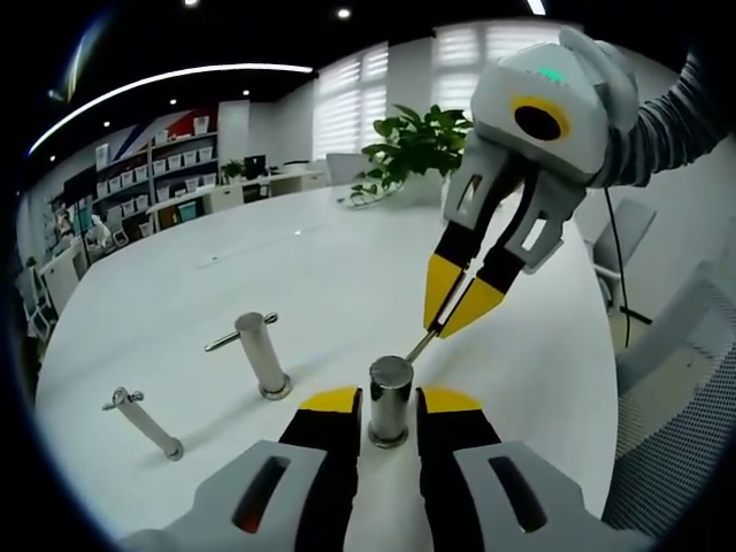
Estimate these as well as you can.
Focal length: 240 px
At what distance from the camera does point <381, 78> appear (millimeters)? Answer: I'd estimate 2335 mm.
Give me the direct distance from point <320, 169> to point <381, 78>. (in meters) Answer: I'd say 1.617 m.
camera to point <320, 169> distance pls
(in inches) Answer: Looks like 129.4 in.
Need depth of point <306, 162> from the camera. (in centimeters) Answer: Point <306, 162> sits about 328.9 cm away.
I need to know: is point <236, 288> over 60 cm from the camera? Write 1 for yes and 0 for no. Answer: 0
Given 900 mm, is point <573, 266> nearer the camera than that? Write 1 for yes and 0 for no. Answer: 1
